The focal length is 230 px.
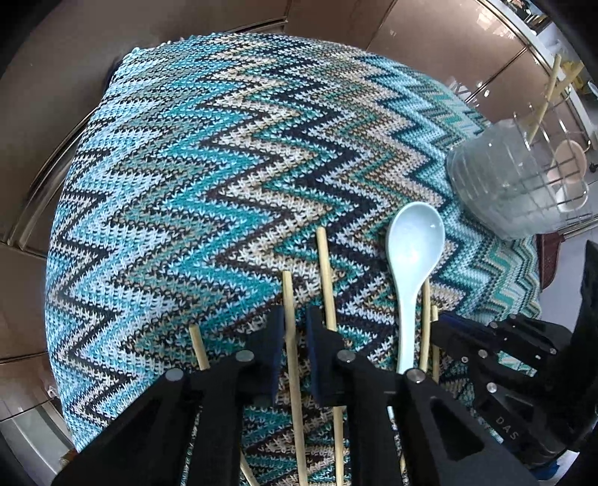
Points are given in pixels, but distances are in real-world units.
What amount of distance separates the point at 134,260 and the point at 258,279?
0.075 meters

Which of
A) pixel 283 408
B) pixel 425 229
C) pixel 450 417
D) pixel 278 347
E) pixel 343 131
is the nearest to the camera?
pixel 450 417

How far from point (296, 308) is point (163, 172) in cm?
11.7

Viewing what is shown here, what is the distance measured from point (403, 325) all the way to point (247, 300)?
3.74 inches

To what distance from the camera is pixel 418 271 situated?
0.136 metres

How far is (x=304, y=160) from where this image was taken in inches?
5.61

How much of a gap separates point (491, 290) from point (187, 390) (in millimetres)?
257

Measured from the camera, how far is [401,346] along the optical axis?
12.3 cm

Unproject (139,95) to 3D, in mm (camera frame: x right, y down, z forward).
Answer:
(-133, -133, 125)

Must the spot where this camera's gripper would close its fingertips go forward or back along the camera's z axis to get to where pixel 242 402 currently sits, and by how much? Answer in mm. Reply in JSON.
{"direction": "back", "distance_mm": 67}

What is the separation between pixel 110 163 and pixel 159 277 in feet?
0.308

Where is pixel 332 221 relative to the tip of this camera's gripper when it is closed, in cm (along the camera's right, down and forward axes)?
(2.2, -5.3, 0.8)

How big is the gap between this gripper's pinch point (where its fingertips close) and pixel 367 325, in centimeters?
4.5

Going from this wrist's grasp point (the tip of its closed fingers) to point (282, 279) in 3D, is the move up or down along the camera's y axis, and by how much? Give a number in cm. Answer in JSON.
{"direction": "up", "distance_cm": 2.0}

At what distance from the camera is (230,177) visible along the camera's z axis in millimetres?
130

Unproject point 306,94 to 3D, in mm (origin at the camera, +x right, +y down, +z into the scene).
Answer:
(9, -129, 156)

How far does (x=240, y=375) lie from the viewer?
0.071 metres

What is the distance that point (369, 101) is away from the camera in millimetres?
170

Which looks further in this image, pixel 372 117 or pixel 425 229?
pixel 372 117

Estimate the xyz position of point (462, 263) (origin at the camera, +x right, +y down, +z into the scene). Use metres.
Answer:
(0.143, 0.010, 0.160)

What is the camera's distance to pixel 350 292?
0.133 metres

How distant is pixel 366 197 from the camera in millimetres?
148

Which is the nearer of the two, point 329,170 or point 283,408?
point 283,408

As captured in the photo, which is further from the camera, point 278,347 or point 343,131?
point 343,131

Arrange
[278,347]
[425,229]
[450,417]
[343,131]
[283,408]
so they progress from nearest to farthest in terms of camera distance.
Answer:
[450,417]
[278,347]
[283,408]
[425,229]
[343,131]

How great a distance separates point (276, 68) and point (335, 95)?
60 mm

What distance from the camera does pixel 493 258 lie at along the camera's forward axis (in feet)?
0.571
